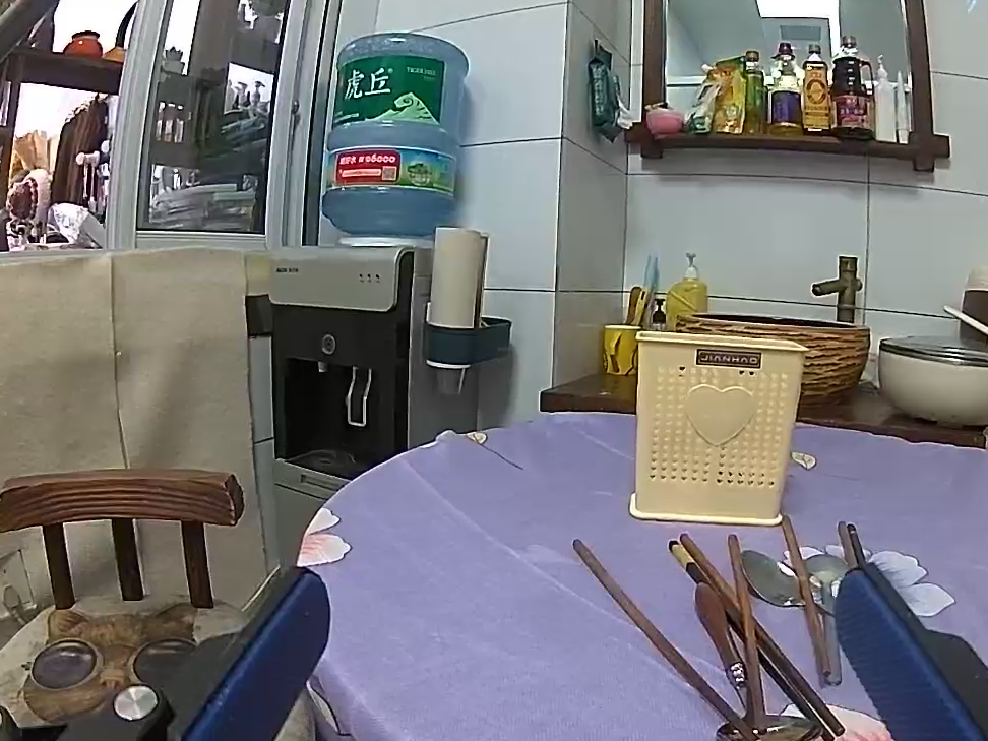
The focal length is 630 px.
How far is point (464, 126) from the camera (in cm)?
121.1
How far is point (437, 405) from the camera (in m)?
1.122
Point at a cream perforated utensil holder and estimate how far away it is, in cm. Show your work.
Pixel: (718, 403)
Edge pixels: (637, 425), (791, 433)
Size in the image = √((791 - 637)² + (433 - 425)²) = 154 px
Actual size ≈ 13.1 cm
Depth = focal length × actual size / size in the image = 630 × 13.1 / 154 = 53.6 cm
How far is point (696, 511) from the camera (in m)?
0.526
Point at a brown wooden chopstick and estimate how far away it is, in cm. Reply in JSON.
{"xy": [656, 636], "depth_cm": 33.5}
